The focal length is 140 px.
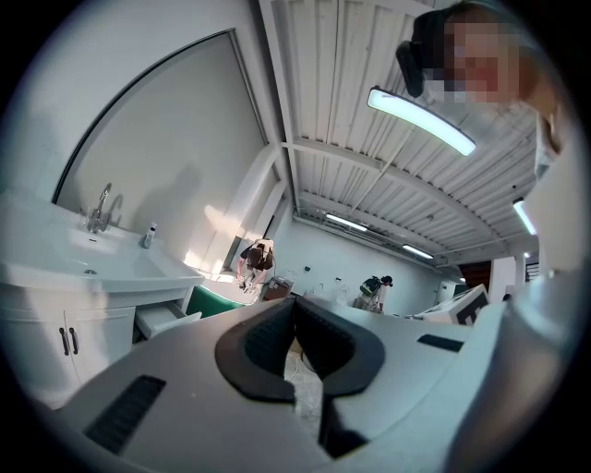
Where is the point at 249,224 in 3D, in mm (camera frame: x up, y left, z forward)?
(164, 727, 2258)

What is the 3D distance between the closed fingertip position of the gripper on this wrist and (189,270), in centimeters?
80.2

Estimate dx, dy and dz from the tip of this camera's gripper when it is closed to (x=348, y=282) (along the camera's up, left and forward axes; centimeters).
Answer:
(-136.6, -160.8, 367.6)

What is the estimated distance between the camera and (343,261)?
391.6 centimetres

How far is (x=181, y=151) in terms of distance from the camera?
76.8 centimetres

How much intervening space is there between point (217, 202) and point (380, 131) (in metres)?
2.046

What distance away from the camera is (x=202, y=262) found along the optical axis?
4.768 ft

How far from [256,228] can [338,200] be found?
1.968 meters

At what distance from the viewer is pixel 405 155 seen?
1.342 metres

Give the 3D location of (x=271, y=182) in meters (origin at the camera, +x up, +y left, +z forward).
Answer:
(0.945, 0.409, 2.447)

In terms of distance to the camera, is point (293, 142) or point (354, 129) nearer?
point (354, 129)

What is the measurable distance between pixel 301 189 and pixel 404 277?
4108 mm

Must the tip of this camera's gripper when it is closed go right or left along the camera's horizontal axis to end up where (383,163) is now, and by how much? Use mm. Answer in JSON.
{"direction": "right", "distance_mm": 1213}

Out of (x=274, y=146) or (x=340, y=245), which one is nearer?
(x=274, y=146)

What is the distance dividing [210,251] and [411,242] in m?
4.471

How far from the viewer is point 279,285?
9.041ft

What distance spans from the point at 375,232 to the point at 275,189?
2.821 meters

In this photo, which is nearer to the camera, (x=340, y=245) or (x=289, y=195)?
(x=289, y=195)

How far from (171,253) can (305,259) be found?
341.4 cm

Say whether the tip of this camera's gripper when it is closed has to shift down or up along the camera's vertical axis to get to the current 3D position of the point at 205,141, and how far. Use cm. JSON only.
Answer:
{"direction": "up", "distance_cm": 83.0}

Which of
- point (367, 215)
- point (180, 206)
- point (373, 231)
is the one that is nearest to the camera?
point (180, 206)

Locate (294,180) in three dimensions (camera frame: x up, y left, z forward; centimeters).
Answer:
(107.6, -1.6, 269.9)

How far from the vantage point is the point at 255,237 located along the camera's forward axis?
2.431m

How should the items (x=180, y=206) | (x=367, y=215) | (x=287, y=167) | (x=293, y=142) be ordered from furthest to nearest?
(x=367, y=215) > (x=287, y=167) > (x=293, y=142) > (x=180, y=206)

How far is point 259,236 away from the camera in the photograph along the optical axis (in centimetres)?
244.9

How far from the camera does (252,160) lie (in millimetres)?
1690

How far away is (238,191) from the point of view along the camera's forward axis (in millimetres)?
1655
